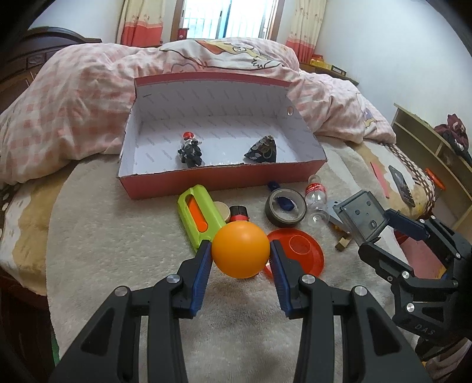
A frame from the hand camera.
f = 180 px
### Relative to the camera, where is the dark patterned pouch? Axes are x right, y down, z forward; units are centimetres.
[3.1, -6.8, 25.4]

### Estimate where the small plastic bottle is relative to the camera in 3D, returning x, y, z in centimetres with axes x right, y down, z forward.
[9.6, 0.4, 21.6]

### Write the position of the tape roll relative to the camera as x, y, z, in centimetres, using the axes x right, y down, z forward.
[5.8, 1.3, 22.6]

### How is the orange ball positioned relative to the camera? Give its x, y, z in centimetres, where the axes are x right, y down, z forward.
[0.1, 3.1, 10.4]

